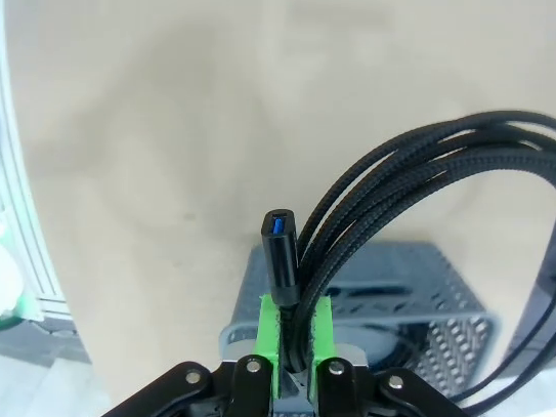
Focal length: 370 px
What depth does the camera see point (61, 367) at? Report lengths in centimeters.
154.7cm
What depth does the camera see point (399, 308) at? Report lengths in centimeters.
25.7cm
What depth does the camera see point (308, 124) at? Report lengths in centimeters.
31.4cm
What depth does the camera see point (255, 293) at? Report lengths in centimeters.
28.8cm
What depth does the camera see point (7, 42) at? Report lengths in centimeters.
28.1cm
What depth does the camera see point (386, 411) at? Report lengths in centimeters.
8.4cm
